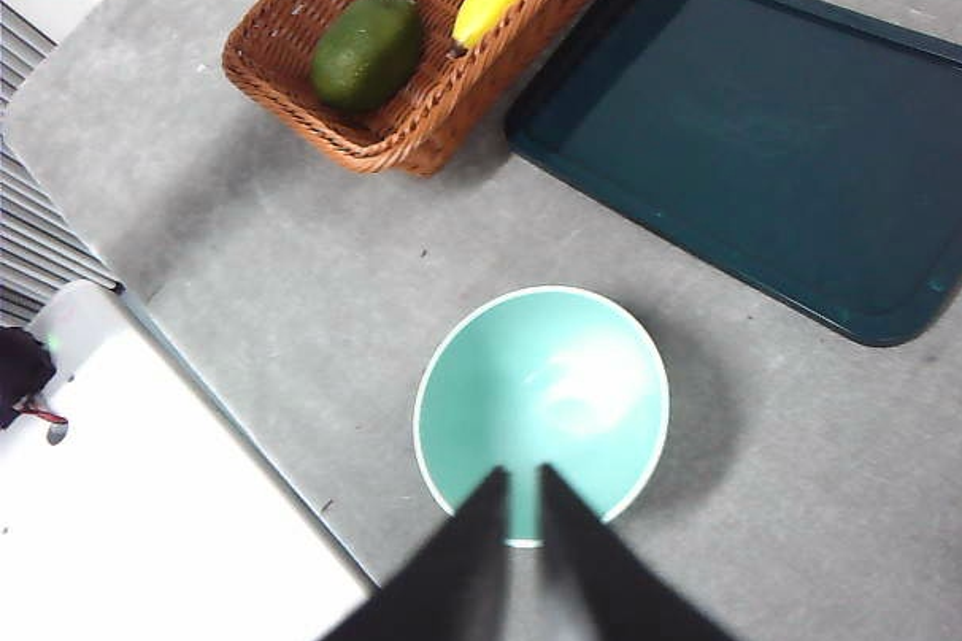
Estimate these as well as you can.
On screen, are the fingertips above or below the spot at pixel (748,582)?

above

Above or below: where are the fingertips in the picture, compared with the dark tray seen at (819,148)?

below

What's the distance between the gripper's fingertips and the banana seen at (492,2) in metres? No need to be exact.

0.38

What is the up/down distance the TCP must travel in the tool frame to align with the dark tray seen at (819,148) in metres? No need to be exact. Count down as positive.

-0.02

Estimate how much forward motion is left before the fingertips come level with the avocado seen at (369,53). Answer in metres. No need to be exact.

0.39

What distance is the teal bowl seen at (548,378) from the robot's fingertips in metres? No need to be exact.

0.26

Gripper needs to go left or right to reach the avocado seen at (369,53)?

left

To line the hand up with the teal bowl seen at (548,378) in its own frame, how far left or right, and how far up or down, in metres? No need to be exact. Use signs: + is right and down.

(+0.01, +0.10)

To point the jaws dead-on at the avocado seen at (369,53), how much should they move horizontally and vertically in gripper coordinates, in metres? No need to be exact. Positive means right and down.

(-0.10, -0.06)

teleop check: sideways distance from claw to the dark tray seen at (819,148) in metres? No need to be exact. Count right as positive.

+0.16

